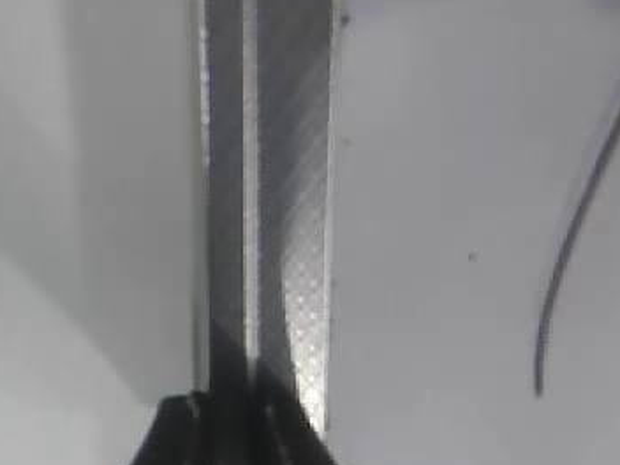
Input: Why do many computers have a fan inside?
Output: A fan blows away heat so that the parts don't get too hot.
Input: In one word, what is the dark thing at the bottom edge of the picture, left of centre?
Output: Gripper
Input: Camera distance of the point at [546, 287]?
Output: 12.6cm
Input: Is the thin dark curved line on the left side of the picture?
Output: No, it's on the right side
Input: Which has the lower depth value, the point at [513, 425] or the point at pixel [268, 104]?
Output: the point at pixel [268, 104]
Input: In this image, which is closer: the point at [150, 305] or the point at [400, 18]?
Output: the point at [400, 18]
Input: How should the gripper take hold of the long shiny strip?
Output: Gently, across its narrow width
